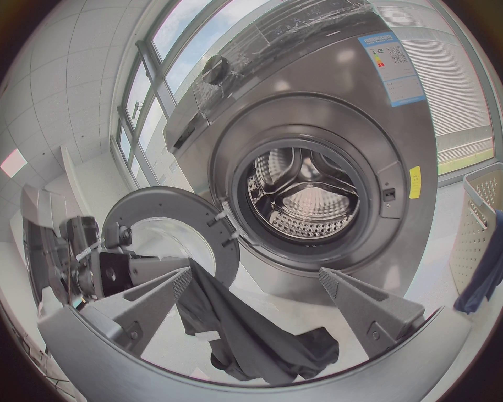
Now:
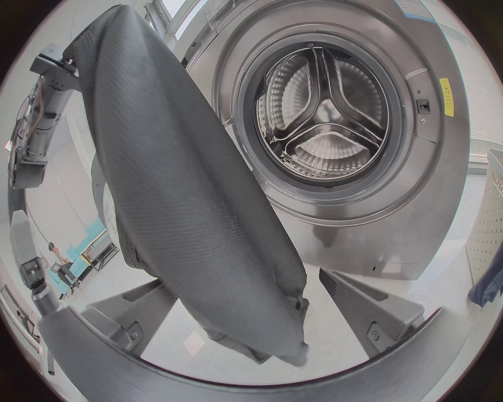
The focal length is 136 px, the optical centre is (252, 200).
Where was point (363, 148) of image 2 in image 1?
[343, 197]
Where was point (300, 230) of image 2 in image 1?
[291, 279]
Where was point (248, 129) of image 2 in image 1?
[241, 204]
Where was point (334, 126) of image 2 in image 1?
[316, 183]
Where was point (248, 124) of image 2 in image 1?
[241, 200]
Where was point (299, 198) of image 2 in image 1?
[288, 258]
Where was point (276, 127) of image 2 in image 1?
[265, 183]
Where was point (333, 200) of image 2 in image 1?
[315, 261]
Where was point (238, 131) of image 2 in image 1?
[234, 208]
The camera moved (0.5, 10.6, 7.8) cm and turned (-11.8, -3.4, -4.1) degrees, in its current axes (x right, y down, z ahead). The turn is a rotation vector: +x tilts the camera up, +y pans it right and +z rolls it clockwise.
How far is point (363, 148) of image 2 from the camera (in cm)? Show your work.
Match in image 1: (343, 197)
Lens distortion: too large to triangulate
Estimated depth: about 38.7 cm
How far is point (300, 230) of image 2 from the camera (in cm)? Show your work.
Match in image 1: (291, 279)
Lens distortion: too large to triangulate
Estimated depth: about 38.1 cm
